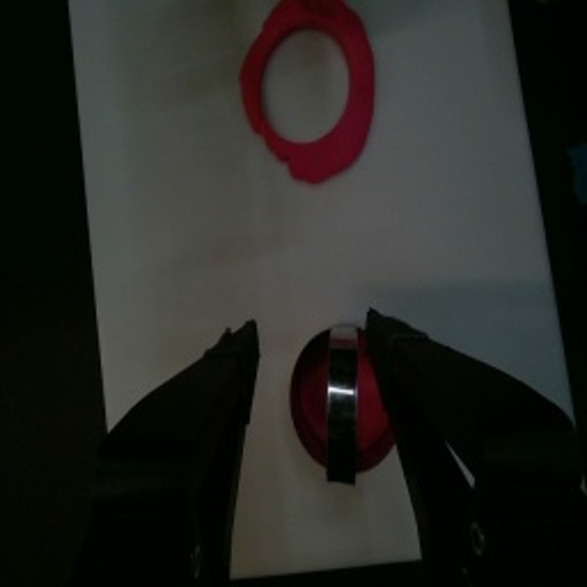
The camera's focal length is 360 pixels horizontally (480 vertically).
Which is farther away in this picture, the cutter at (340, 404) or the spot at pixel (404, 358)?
the cutter at (340, 404)
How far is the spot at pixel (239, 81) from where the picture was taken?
8.8 inches
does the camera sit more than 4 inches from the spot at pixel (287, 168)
yes
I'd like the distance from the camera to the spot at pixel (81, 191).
9.3 inches
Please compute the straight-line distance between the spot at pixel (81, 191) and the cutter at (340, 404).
8.0 inches
